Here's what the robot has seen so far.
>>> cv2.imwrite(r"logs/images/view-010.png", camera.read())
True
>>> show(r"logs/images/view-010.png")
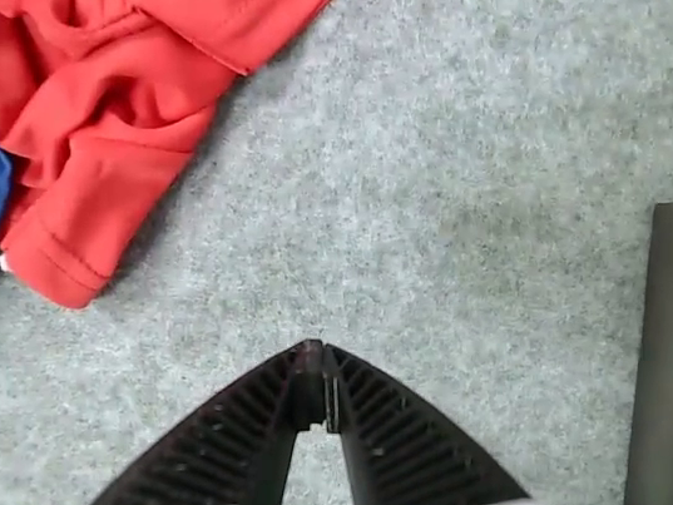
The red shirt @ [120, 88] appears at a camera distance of 17.1cm.
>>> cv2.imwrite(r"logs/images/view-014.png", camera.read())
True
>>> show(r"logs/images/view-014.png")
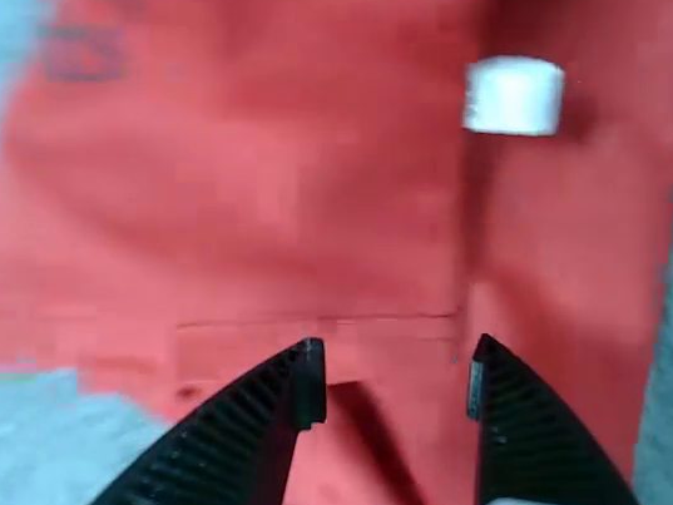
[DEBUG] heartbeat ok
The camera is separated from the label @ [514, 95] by 14.8cm.
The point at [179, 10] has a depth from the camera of 15.6cm.
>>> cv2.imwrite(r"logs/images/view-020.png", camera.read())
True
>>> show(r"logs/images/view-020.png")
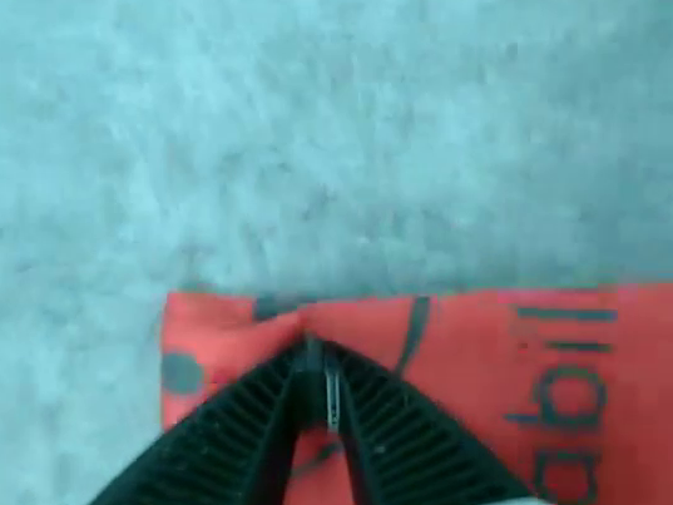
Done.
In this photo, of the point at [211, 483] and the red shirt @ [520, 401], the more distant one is the red shirt @ [520, 401].
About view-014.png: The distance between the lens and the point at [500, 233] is 15.4cm.
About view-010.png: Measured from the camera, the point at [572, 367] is 18.2cm away.
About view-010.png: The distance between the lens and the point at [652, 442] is 18.0cm.
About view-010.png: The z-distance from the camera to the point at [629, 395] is 18.1cm.
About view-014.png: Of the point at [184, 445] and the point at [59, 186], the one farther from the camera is the point at [59, 186].
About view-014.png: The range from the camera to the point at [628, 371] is 15.5cm.
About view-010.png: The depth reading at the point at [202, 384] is 19.2cm.
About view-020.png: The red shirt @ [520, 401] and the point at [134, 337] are 8.2cm apart.
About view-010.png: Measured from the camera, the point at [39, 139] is 16.9cm away.
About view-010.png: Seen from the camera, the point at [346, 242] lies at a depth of 18.6cm.
